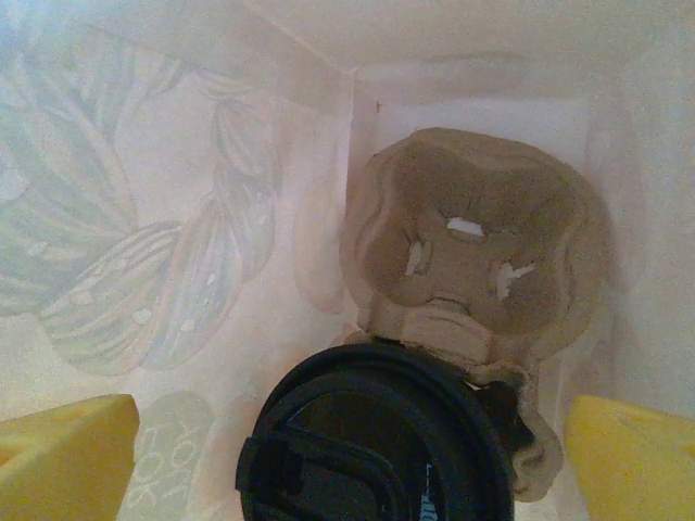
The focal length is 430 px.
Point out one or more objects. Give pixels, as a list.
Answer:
- takeout coffee [375,440]
- brown pulp carrier [478,244]

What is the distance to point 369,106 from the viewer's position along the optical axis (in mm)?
266

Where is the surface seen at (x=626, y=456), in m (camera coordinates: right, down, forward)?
(0.049, 0.035, 0.074)

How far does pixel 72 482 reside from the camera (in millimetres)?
73

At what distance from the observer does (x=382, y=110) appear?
267 mm

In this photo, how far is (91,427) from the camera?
78 millimetres

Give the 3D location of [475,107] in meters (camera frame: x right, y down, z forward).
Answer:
(0.075, -0.091, 0.258)

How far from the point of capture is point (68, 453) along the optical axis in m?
0.07

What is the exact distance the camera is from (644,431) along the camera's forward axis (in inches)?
2.89

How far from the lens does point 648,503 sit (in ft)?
0.23

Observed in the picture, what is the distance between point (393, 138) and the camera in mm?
267
